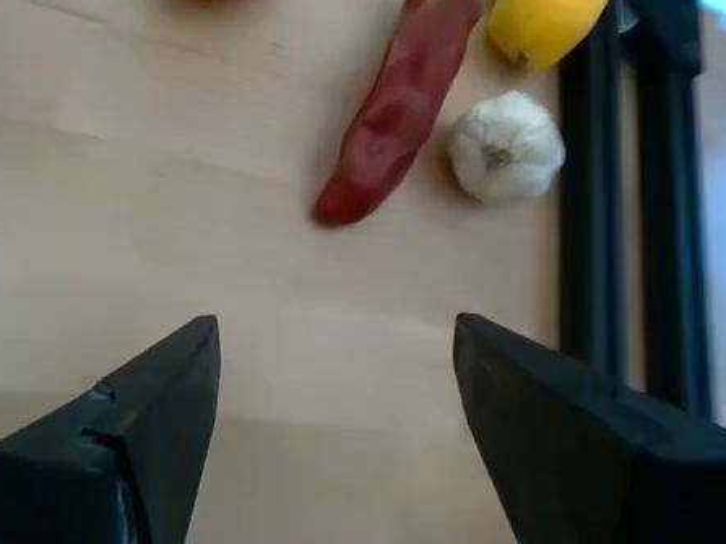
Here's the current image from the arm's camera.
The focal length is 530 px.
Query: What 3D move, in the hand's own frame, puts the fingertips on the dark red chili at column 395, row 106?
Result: In the end effector's own frame, reaching the dark red chili at column 395, row 106 takes a move of 3.5 centimetres to the right, 3.5 centimetres up and 13.3 centimetres forward.
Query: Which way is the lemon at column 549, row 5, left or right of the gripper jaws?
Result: In the photo, the lemon at column 549, row 5 is found to the right of the gripper.
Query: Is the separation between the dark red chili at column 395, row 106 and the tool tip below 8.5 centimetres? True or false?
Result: False
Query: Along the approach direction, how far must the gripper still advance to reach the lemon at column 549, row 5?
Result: Along the gripper's pointing direction, the lemon at column 549, row 5 lies ahead of the fingertips by 17.7 centimetres.
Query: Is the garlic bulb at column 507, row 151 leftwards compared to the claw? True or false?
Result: False
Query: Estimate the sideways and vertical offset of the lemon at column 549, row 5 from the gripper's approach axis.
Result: Aligning the claw with the lemon at column 549, row 5 in gripper coordinates takes 11.3 centimetres to the right and 7.7 centimetres up.
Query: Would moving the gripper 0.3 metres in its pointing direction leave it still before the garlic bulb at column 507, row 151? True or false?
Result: False
